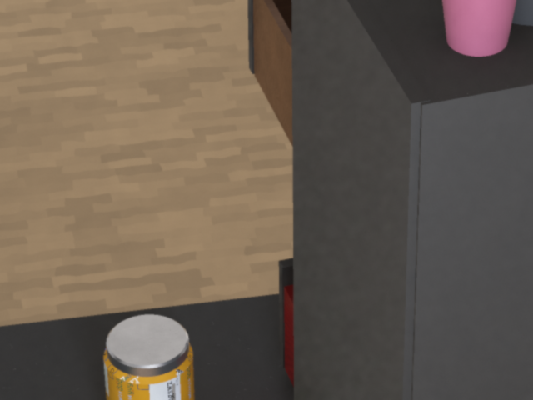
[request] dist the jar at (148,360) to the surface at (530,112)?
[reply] 64 centimetres
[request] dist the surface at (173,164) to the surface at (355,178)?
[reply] 195 centimetres
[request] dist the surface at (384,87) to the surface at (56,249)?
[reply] 195 centimetres
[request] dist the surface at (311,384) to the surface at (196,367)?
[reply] 26 centimetres
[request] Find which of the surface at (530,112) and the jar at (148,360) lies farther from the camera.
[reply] the jar at (148,360)
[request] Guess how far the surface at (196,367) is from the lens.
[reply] 255 centimetres
